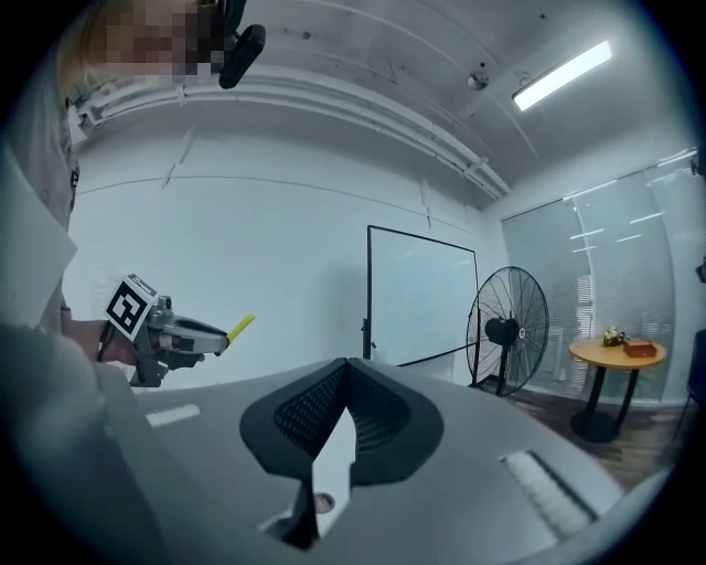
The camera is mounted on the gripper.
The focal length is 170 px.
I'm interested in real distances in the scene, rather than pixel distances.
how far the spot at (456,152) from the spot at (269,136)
1.85 m.
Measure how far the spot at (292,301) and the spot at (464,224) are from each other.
2.21 m.
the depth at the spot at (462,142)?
1.65 m.
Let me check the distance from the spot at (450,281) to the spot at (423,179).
1.31 m.
